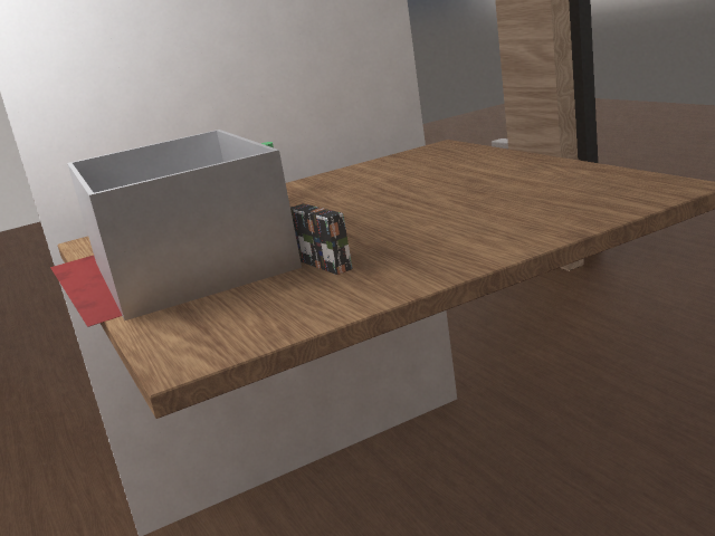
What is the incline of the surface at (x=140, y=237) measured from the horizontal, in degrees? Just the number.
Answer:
90
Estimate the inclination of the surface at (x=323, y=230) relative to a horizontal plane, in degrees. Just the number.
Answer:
89
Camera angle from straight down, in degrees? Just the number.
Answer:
70
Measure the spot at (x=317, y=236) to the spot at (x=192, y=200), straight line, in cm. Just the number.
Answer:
18
